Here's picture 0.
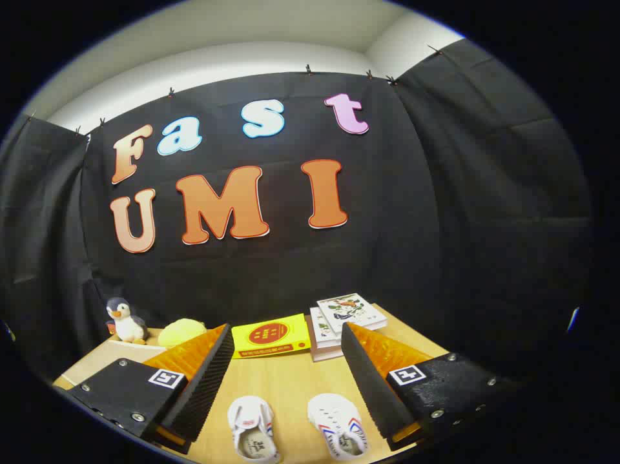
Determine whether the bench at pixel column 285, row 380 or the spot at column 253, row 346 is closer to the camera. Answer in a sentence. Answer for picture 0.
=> Of the bench at pixel column 285, row 380 and the spot at column 253, row 346, nearest the camera position is the bench at pixel column 285, row 380.
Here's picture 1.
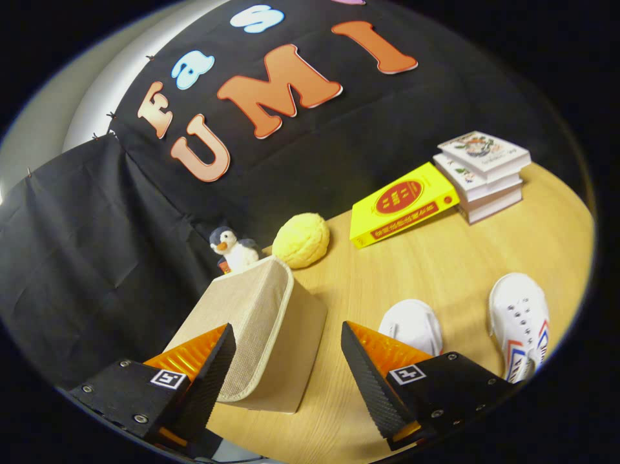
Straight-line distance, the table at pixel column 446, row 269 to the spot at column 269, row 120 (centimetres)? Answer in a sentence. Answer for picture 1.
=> The straight-line distance between the table at pixel column 446, row 269 and the spot at column 269, row 120 is 69.5 cm.
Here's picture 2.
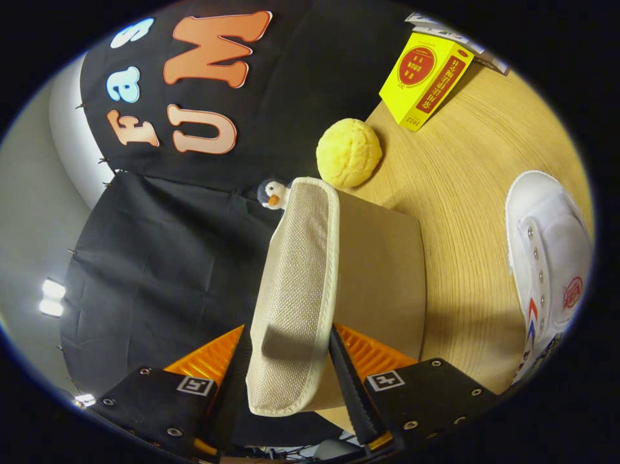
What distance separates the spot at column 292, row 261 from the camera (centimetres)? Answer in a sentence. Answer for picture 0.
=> In camera coordinates, the spot at column 292, row 261 has a depth of 79.3 cm.
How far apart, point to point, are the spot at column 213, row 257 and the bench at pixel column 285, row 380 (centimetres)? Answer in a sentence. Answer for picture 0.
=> A straight line from the spot at column 213, row 257 to the bench at pixel column 285, row 380 would be 57.7 cm long.
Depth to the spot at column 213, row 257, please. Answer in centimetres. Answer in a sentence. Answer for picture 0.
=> The range from the camera to the spot at column 213, row 257 is 75.2 cm.
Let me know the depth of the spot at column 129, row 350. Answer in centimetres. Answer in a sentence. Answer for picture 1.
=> In camera coordinates, the spot at column 129, row 350 has a depth of 50.5 cm.
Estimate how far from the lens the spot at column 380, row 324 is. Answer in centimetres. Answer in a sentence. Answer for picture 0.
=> The picture puts the spot at column 380, row 324 at a depth of 47.7 cm.
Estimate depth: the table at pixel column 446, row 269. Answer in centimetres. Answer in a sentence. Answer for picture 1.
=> The camera's distance to the table at pixel column 446, row 269 comes out to 29.1 cm.
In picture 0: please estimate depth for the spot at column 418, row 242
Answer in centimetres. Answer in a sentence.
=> The distance between the lens and the spot at column 418, row 242 is 82.7 cm.
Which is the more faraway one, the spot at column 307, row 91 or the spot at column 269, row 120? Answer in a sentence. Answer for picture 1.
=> Checking the spot at column 307, row 91 against the spot at column 269, row 120, the farther from the camera turns out to be the spot at column 269, row 120.
